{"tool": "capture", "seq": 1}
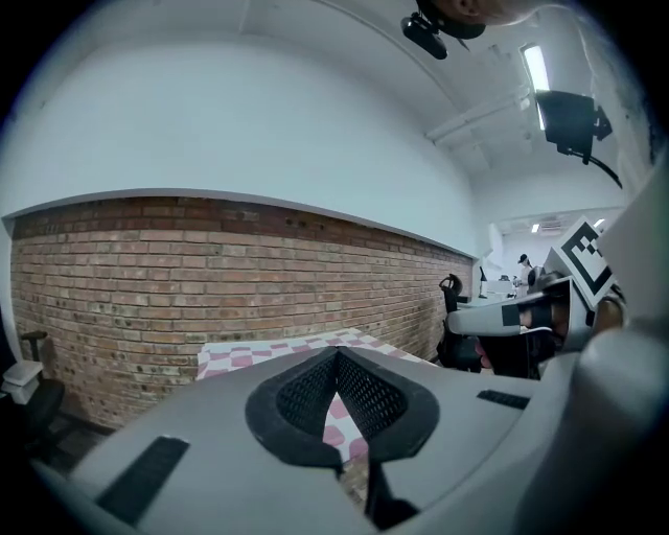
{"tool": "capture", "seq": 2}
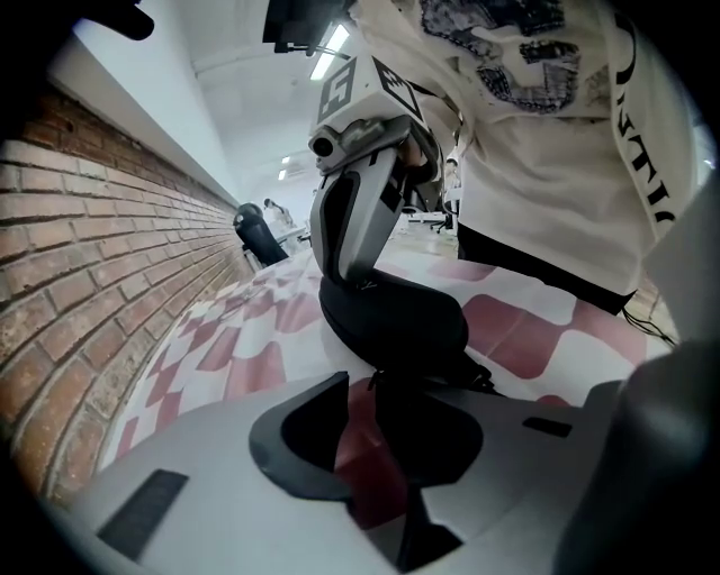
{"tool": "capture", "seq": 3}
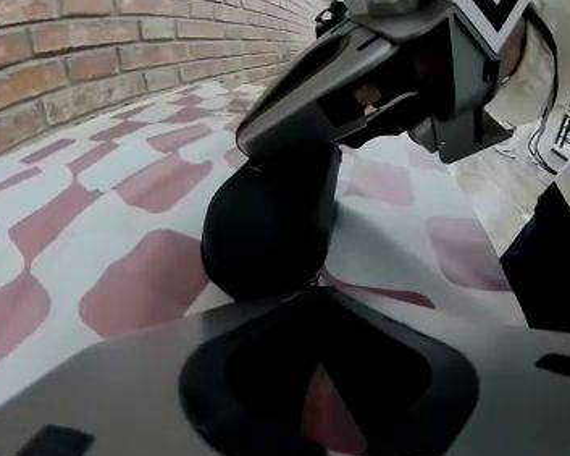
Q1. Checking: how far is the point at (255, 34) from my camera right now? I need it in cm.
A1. ~81.7 centimetres

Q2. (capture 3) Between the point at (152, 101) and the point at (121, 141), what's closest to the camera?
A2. The point at (121, 141)

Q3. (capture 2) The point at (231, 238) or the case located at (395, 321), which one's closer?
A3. The case located at (395, 321)

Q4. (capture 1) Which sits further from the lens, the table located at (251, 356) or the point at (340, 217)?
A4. The point at (340, 217)

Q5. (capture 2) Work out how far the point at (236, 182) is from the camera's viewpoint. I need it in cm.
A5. ~232.5 centimetres

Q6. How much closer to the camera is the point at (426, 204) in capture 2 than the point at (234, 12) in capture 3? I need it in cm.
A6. 47.5 centimetres

